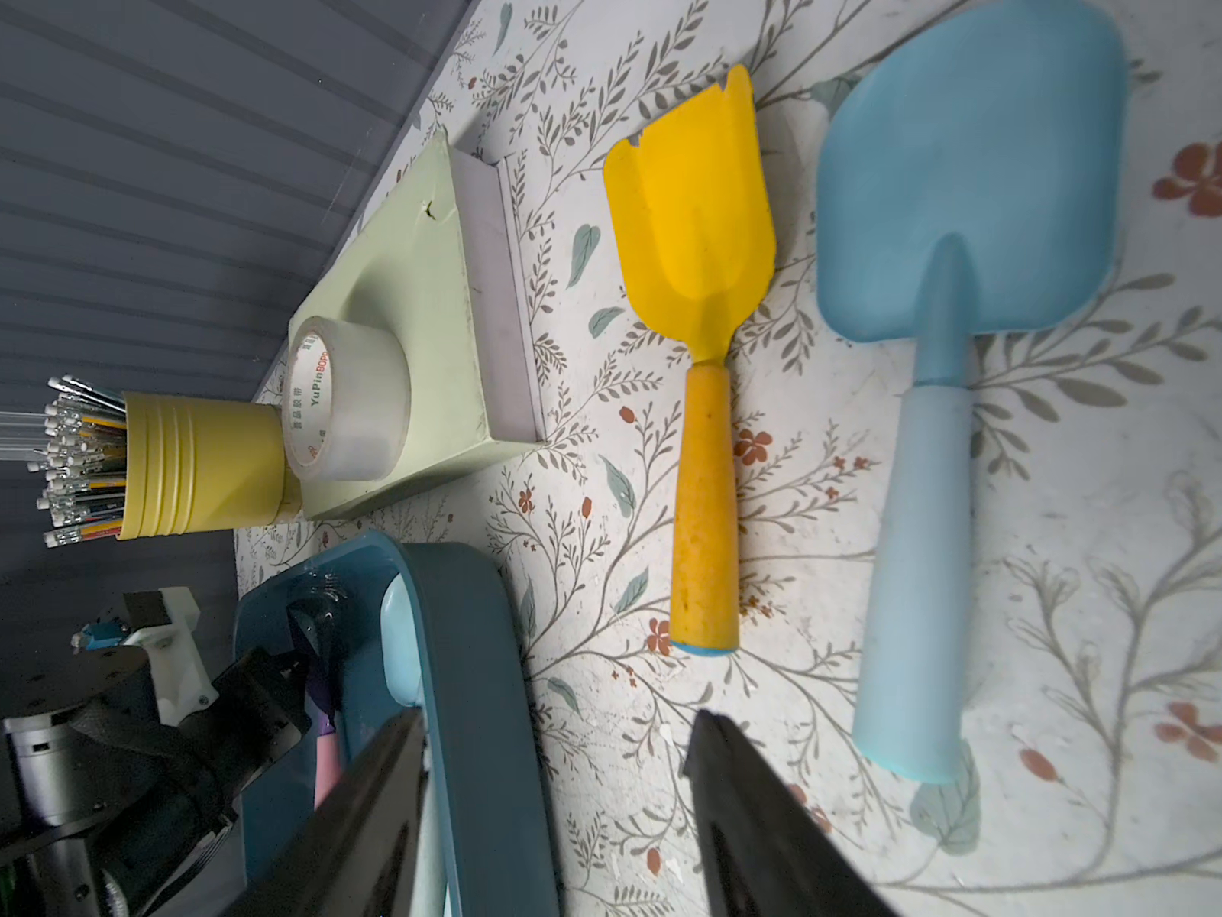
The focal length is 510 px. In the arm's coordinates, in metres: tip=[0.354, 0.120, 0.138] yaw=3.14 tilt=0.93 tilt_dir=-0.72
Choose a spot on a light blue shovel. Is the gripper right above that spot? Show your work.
Light blue shovel: at (948, 317)
Spot straight below the gripper: (566, 742)
Offset right in the picture ≈ 0.045 m
Offset up in the picture ≈ 0.093 m
Picture right, in the arm's axes = (cos(yaw), sin(yaw)) = (cos(3.14), sin(3.14)) = (-1.000, 0.002)
Picture up, in the arm's axes = (-sin(yaw), cos(yaw)) = (-0.002, -1.000)
Move = offset right × picture right + offset up × picture up = 0.045 × (-1.000, 0.002) + 0.093 × (-0.002, -1.000) = (-0.045, -0.093) m
Goal = tip + move = (0.354, 0.120) + (-0.045, -0.093) = (0.309, 0.027) m
Length of the move = √((-0.045)² + (-0.093)²) = 0.103 m
Lined up (within 0.02 m)? 0.103 ≥ 0.02, so no
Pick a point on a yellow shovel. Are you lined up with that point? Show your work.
Yellow shovel: at (703, 357)
Spot straight below the gripper: (566, 742)
Offset right in the picture ≈ -0.036 m (as if seen from straight overhead; perspective puts the point's pixel right of the landing spot)
Offset up in the picture ≈ 0.096 m
Picture right, in the arm's axes = (cos(yaw), sin(yaw)) = (cos(3.14), sin(3.14)) = (-1.000, 0.002)
Picture up, in the arm's axes = (-sin(yaw), cos(yaw)) = (-0.002, -1.000)
Move = offset right × picture right + offset up × picture up = -0.036 × (-1.000, 0.002) + 0.096 × (-0.002, -1.000) = (0.036, -0.096) m
Goal = tip + move = (0.354, 0.120) + (0.036, -0.096) = (0.390, 0.024) m
Length of the move = √(0.036² + (-0.096)²) = 0.103 m
Lined up (within 0.02 m)? 0.103 ≥ 0.02, so no
